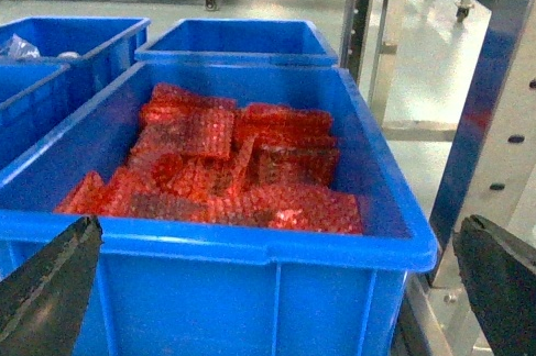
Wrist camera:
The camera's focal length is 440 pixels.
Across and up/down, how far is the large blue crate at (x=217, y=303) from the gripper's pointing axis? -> left by 0.025 m, down by 0.206 m
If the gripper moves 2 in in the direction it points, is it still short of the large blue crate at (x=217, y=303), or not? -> yes
